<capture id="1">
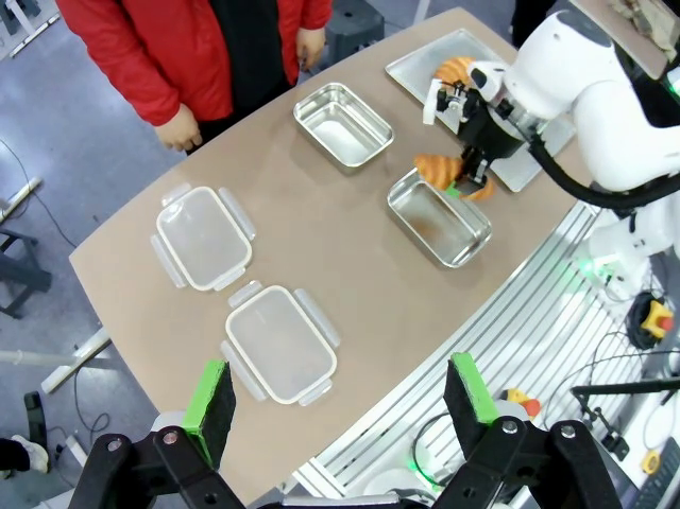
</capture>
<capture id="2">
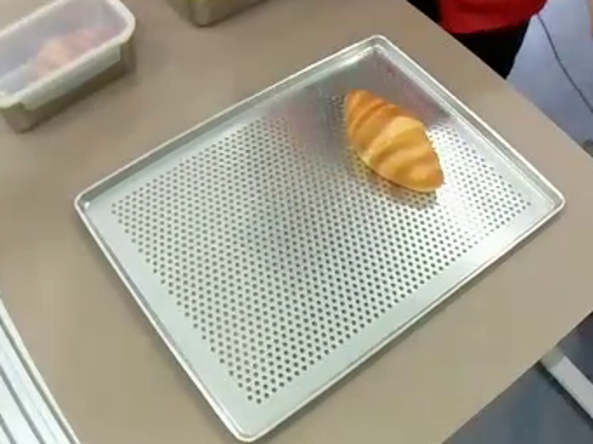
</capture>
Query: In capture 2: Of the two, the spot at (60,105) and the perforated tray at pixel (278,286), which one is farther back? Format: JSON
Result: {"answer": "spot at (60,105)"}
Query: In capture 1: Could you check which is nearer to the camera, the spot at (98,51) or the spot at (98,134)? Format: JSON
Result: {"answer": "spot at (98,51)"}
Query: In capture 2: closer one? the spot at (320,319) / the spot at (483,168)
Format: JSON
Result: {"answer": "spot at (320,319)"}
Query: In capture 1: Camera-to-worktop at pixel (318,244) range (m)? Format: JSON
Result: {"answer_m": 0.693}
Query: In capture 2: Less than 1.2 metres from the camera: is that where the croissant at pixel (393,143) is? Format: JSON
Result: {"answer": true}
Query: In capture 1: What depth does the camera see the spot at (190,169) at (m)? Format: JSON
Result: {"answer_m": 0.717}
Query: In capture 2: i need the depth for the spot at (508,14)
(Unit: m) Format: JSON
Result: {"answer_m": 0.944}
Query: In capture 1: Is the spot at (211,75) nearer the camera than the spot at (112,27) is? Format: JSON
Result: {"answer": false}
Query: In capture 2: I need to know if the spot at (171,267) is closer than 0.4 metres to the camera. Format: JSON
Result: {"answer": false}
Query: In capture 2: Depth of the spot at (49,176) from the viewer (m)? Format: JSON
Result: {"answer_m": 0.648}
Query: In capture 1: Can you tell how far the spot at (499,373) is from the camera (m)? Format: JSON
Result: {"answer_m": 0.786}
